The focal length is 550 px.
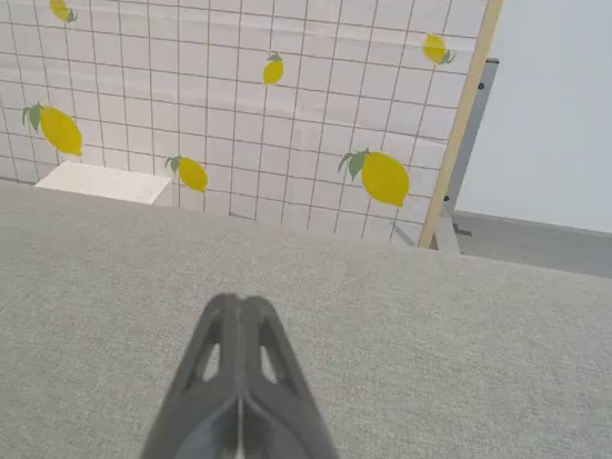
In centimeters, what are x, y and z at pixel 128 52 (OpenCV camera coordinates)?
(-29.7, -29.7, 89.9)

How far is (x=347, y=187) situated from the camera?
0.982 meters

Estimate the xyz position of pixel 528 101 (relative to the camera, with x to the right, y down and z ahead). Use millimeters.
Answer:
(400, -231, 1081)

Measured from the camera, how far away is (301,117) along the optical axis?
36.48 inches

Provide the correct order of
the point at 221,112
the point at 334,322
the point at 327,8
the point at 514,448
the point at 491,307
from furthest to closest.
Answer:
the point at 221,112
the point at 327,8
the point at 491,307
the point at 334,322
the point at 514,448

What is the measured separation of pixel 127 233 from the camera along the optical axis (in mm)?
412

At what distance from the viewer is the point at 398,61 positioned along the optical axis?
2.851 ft

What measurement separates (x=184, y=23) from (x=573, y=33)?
2.164 ft

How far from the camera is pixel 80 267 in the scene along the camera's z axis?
0.360 metres

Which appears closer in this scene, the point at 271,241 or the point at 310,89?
the point at 271,241

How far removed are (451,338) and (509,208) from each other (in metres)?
0.903

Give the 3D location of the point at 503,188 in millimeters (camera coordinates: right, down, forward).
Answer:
(390, -80, 1171)

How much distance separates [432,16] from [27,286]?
2.311 feet

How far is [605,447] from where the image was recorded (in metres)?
0.297

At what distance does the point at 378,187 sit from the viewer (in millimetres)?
975

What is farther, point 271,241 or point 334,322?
point 271,241

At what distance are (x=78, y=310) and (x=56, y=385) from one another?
0.204 ft

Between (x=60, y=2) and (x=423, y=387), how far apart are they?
0.861m

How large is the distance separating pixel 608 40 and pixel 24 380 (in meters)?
1.074

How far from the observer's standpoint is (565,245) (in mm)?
1223

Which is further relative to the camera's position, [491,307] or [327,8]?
[327,8]

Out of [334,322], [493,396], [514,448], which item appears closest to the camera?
[514,448]

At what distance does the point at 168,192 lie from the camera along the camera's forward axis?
3.243 ft
